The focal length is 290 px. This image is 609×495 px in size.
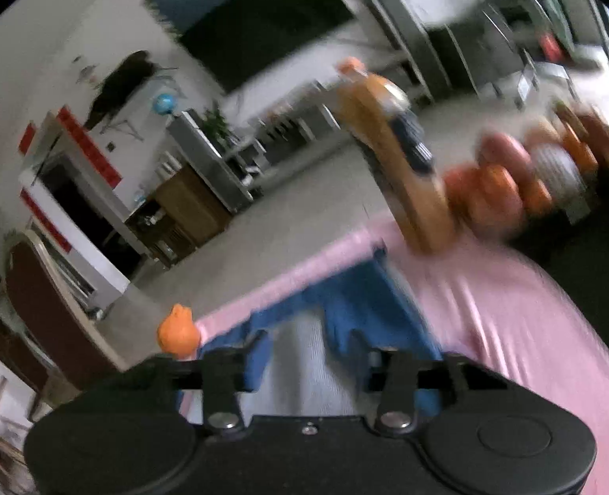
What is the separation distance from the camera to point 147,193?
2.416 m

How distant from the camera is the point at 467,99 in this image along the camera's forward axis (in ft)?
5.611

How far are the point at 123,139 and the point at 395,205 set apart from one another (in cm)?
270.5

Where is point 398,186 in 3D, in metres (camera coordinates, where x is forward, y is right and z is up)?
(0.350, 0.116, 0.077)

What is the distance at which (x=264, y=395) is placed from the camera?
0.383 meters

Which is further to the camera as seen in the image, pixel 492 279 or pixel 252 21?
pixel 252 21

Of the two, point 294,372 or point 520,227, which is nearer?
point 520,227

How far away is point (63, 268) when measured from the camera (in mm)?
3167

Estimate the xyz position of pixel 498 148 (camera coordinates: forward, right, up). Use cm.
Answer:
(31.5, 25.7, 13.7)

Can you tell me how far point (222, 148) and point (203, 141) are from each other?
0.567ft

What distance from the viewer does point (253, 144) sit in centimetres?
222.0

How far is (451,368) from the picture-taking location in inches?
2.89

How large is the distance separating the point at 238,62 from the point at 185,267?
1729 mm

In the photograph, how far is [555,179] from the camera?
27.4 centimetres

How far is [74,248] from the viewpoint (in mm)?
3031

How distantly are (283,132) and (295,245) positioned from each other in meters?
1.112

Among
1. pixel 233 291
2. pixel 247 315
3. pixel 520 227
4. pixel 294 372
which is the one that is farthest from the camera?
pixel 233 291

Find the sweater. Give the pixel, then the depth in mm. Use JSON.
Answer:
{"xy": [301, 368], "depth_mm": 382}
